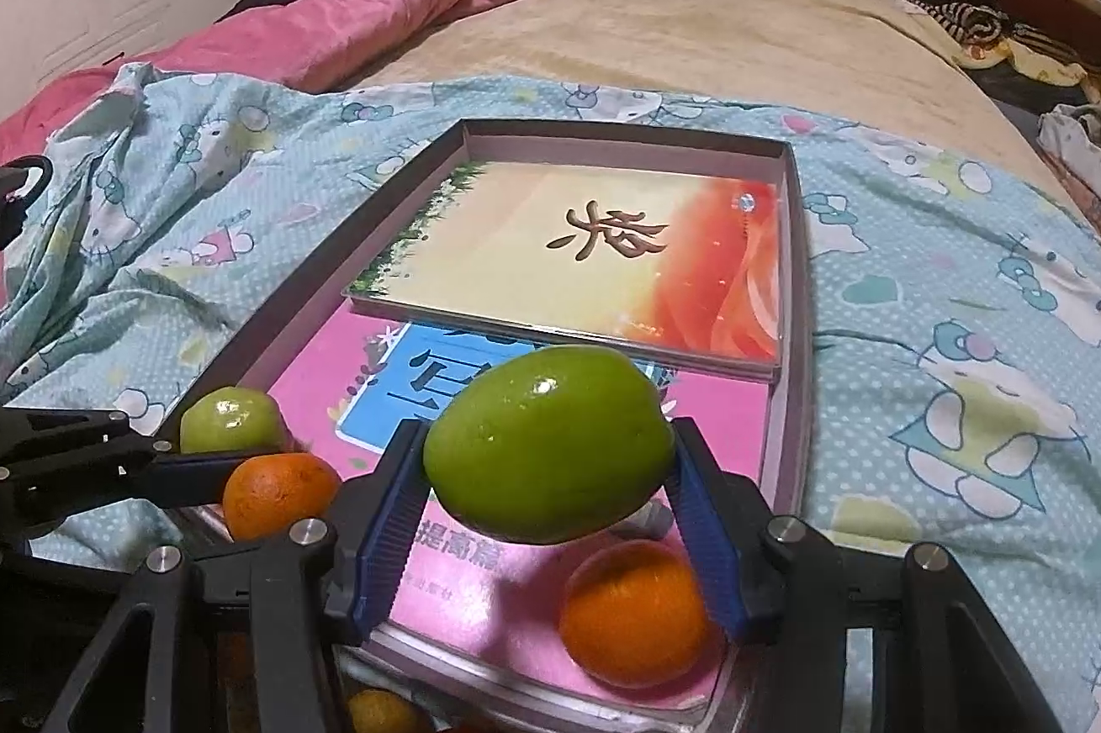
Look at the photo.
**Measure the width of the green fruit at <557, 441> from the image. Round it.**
5 cm

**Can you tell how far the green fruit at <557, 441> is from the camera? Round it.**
9 cm

